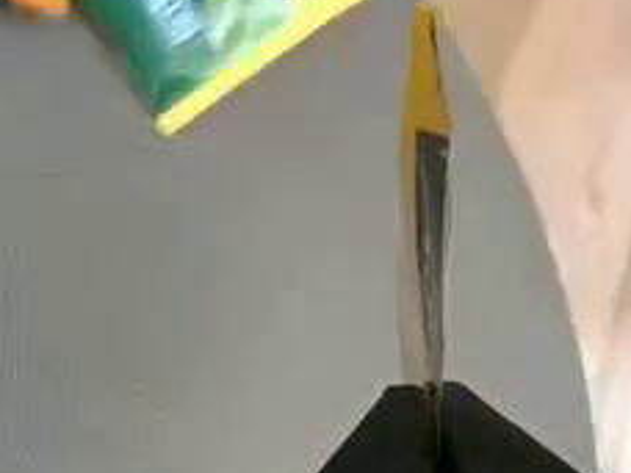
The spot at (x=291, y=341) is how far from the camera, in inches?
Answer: 8.7
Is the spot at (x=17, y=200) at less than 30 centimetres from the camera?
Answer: Yes.
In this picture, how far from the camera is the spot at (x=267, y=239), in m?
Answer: 0.222
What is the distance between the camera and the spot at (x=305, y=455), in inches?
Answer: 8.6
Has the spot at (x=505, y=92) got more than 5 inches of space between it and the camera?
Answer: Yes.
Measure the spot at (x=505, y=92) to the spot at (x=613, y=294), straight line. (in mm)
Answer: 91
